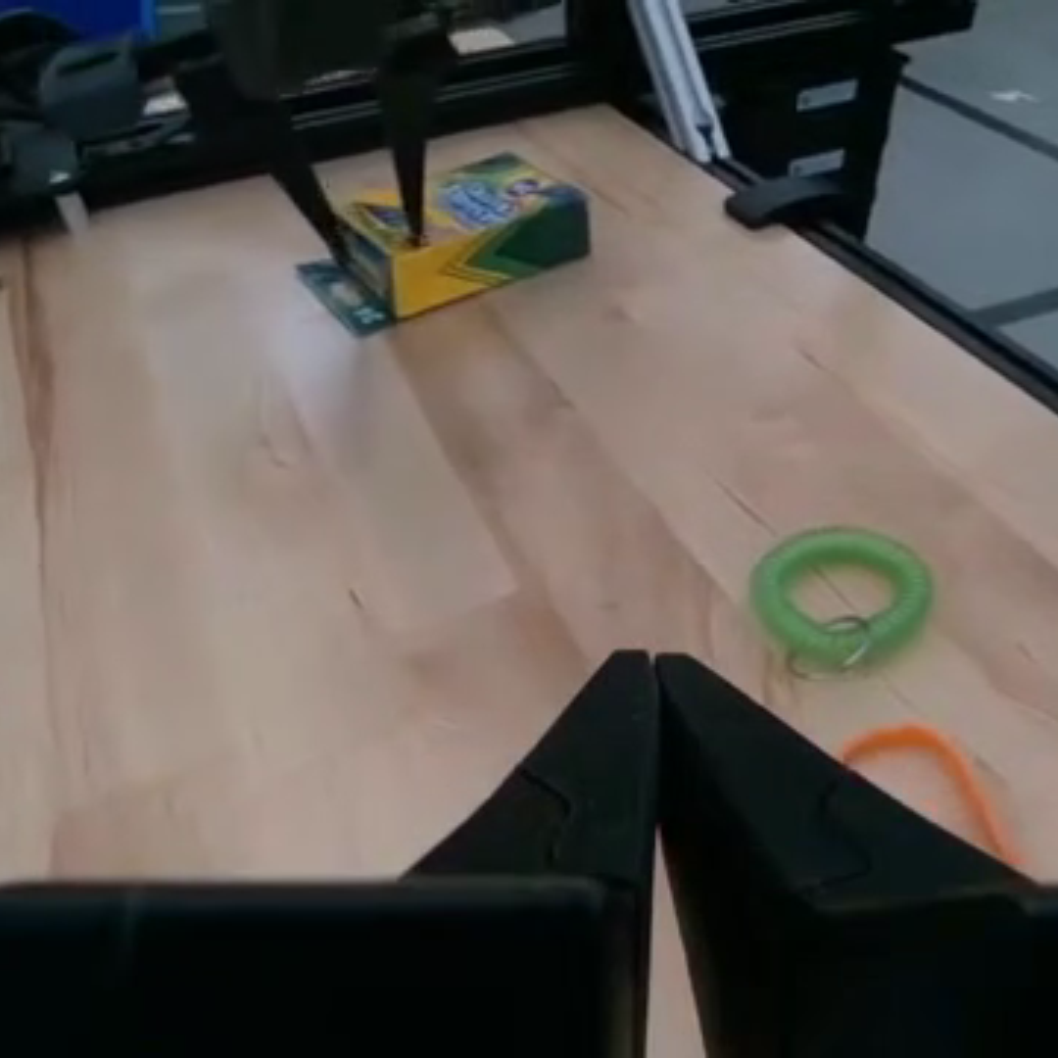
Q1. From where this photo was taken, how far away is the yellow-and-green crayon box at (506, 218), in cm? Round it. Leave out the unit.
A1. 41

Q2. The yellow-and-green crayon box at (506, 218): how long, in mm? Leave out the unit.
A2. 105

